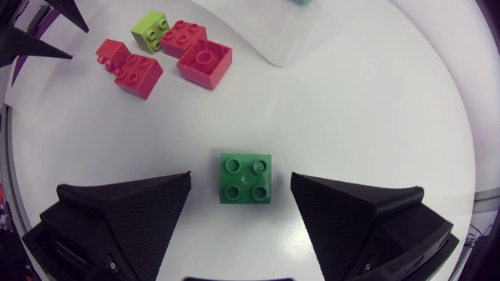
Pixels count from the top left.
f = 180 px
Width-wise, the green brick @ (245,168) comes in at 3.0 centimeters.
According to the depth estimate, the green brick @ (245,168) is 10.7 centimeters from the camera.
